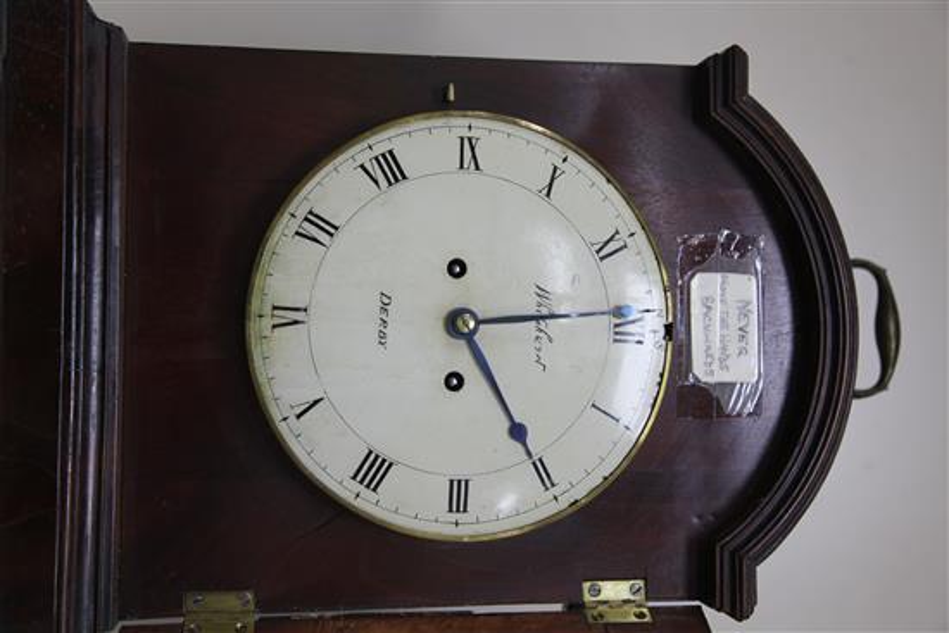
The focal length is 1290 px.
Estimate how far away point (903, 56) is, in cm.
78.2
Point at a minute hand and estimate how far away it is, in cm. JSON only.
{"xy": [553, 316], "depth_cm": 62.4}
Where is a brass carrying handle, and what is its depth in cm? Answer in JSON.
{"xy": [882, 328], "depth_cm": 69.4}
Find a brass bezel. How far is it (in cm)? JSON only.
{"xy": [259, 276], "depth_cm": 60.9}
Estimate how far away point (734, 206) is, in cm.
65.0
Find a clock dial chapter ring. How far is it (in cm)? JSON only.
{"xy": [402, 350], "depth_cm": 61.7}
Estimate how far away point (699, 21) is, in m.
0.77
